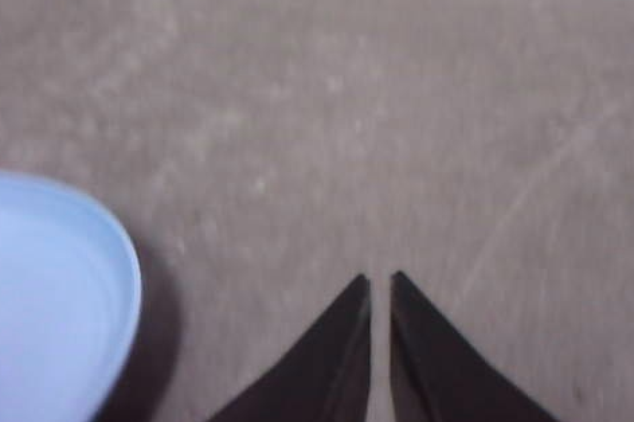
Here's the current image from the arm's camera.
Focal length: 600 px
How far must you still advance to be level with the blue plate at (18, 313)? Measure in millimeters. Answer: 119 millimeters
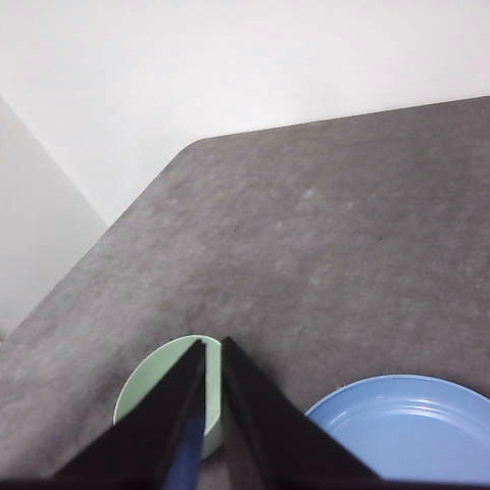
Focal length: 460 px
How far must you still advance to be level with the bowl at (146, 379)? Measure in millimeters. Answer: 339 millimeters
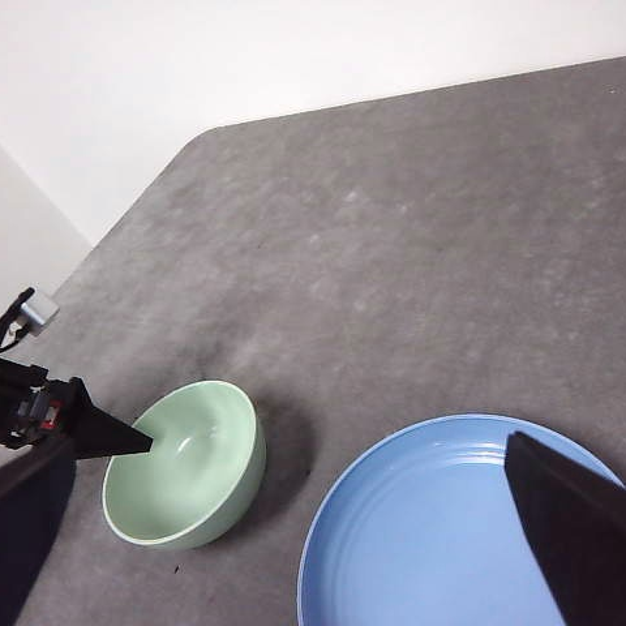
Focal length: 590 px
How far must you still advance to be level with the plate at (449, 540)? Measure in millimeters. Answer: 187 millimeters
